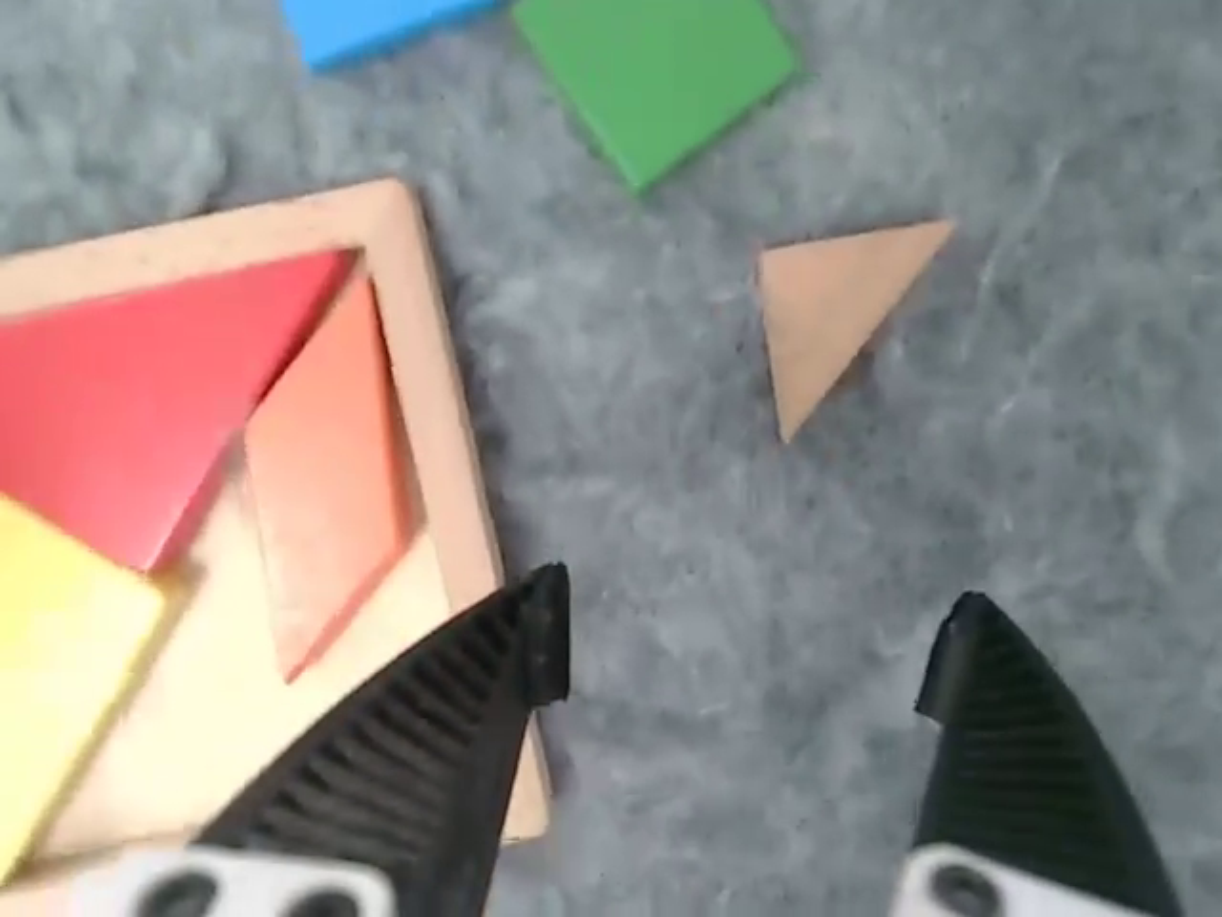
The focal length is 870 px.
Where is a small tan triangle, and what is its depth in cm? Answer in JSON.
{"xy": [829, 291], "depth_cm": 15.6}
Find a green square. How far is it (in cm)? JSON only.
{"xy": [659, 75], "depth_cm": 15.0}
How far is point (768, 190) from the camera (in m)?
0.16
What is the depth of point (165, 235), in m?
0.15
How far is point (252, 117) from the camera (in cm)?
15.8
